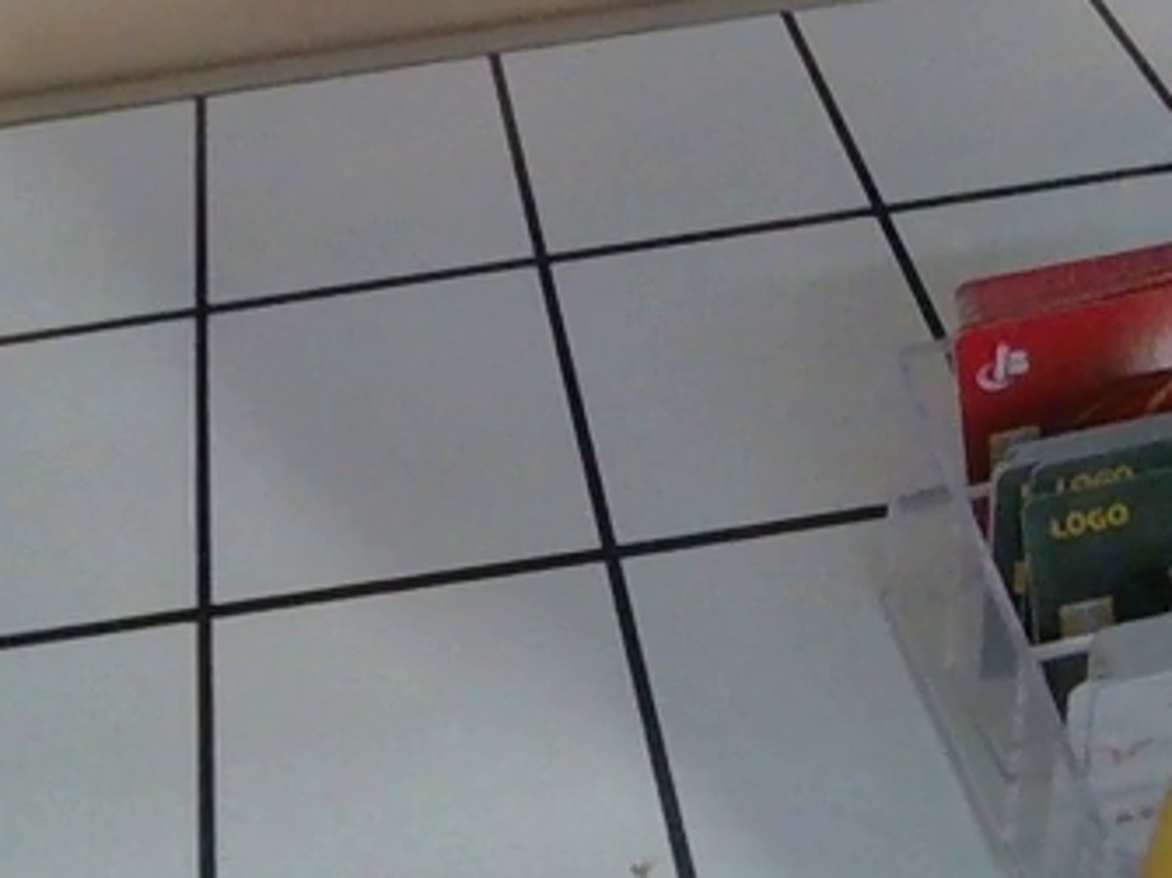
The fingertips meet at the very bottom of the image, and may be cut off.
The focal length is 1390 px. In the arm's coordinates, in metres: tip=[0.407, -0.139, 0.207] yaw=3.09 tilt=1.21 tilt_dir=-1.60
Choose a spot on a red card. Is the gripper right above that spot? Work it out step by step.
Red card: at (1163, 330)
Going straight down, the gripper lands: below the picture
Gap right in the picture ≈ 0.135 m
Gap up in the picture ≈ 0.150 m
Picture right, in the arm's axes = (cos(yaw), sin(yaw)) = (cos(3.09), sin(3.09)) = (-0.999, 0.052)
Picture up, in the arm's axes = (-sin(yaw), cos(yaw)) = (-0.052, -0.999)
Move = gap right × picture right + gap up × picture up = 0.135 × (-0.999, 0.052) + 0.150 × (-0.052, -0.999) = (-0.143, -0.143) m
New position = tip + move = (0.407, -0.139) + (-0.143, -0.143) = (0.264, -0.282) m
Length of the move = √((-0.143)² + (-0.143)²) = 0.202 m
Lined up (within 0.02 m)? 0.202 ≥ 0.02, so no
